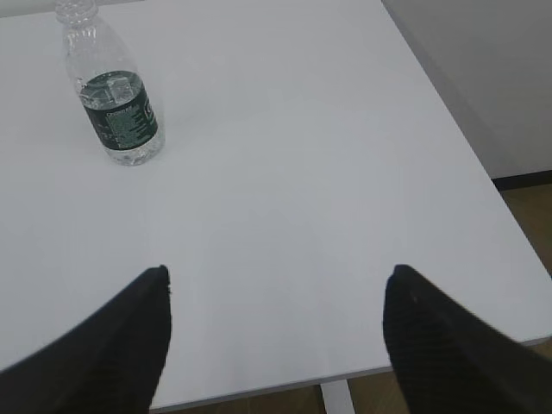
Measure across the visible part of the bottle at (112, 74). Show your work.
Actual size: about 5.6 cm
Endpoints: (76, 93), (134, 64)
Size in pixels = sqrt((134 - 76)^2 + (93 - 64)^2) = 65 px
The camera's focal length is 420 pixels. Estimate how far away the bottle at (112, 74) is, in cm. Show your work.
Distance = focal length * actual size / size in pixels = 420 * 5.6 / 65 = 36.2 cm
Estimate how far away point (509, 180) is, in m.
1.295
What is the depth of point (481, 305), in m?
0.337
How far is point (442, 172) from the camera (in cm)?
42.3
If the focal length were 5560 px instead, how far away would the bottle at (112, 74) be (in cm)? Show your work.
Distance = focal length * actual size / size in pixels = 5560 * 5.6 / 65 = 479.0 cm
